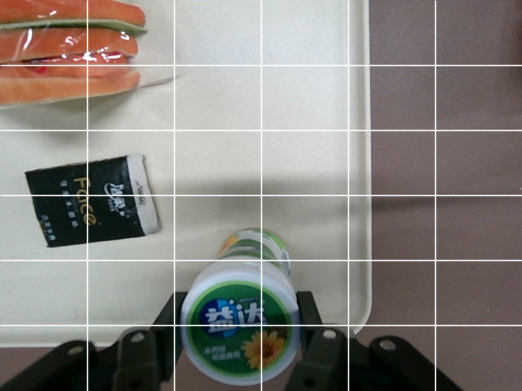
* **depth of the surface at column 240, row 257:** 14.7 centimeters
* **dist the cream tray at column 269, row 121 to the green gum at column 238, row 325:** 12.9 centimeters
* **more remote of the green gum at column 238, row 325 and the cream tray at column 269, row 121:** The cream tray
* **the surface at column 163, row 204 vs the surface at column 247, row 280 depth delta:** 9.4 centimeters
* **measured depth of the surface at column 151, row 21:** 20.2 centimeters
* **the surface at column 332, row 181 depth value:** 21.2 centimeters
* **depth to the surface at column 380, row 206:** 21.5 centimeters
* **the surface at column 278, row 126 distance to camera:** 20.9 centimeters
